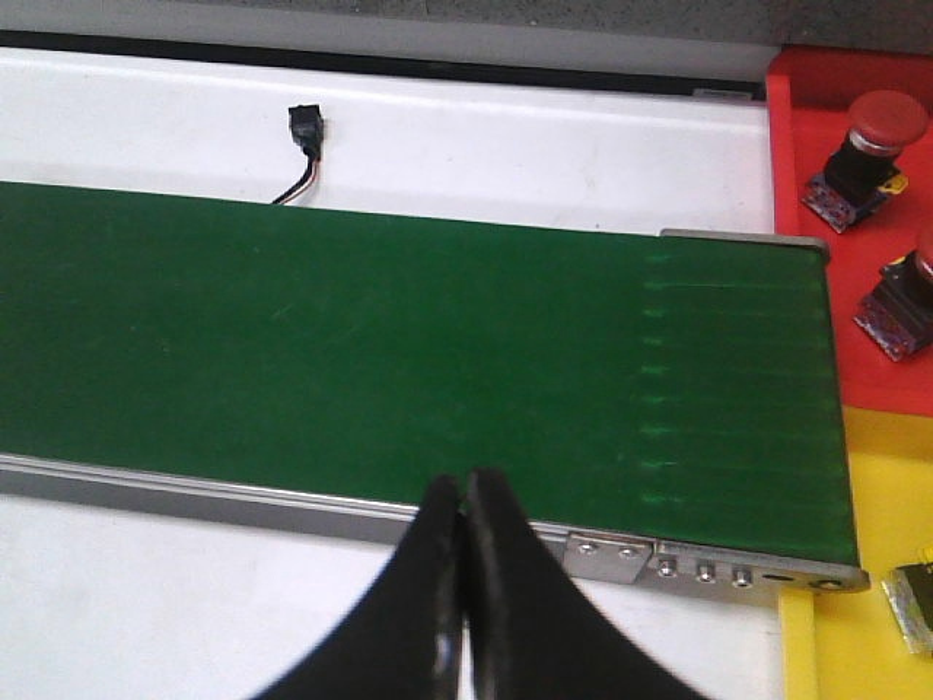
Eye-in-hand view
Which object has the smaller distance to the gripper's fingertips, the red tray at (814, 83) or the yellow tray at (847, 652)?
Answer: the yellow tray
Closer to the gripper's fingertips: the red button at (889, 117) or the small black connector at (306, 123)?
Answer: the red button
